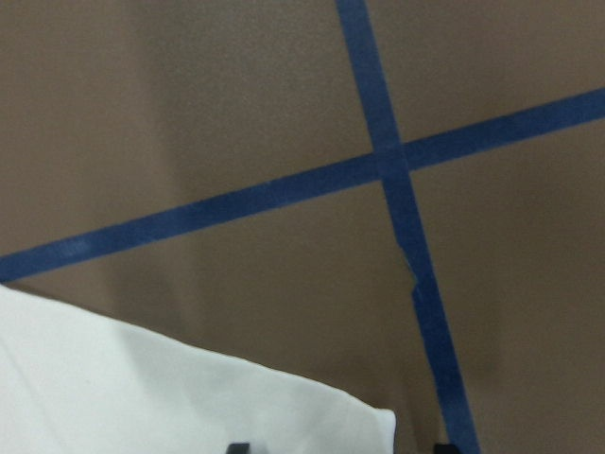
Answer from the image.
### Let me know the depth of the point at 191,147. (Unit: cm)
About 16.1 centimeters from the camera.

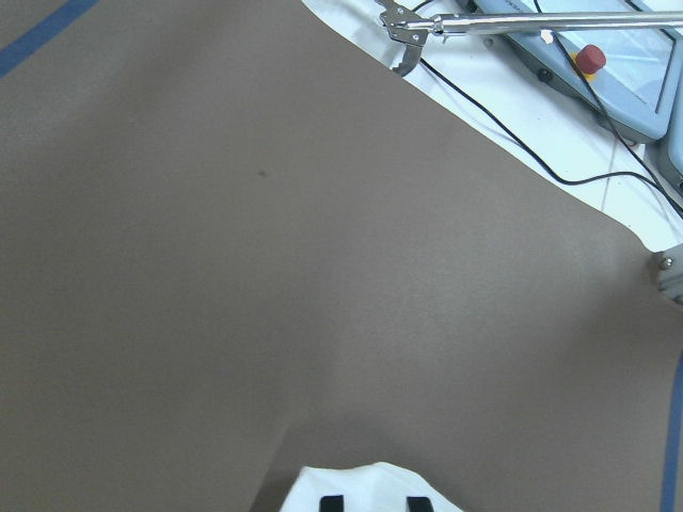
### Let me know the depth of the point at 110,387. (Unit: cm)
About 18.7 centimeters from the camera.

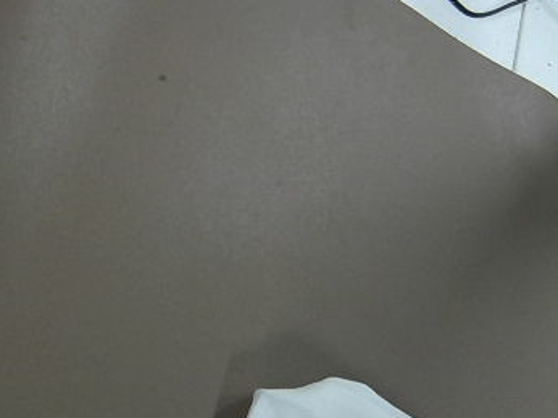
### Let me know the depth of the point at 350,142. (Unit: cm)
About 36.9 centimeters from the camera.

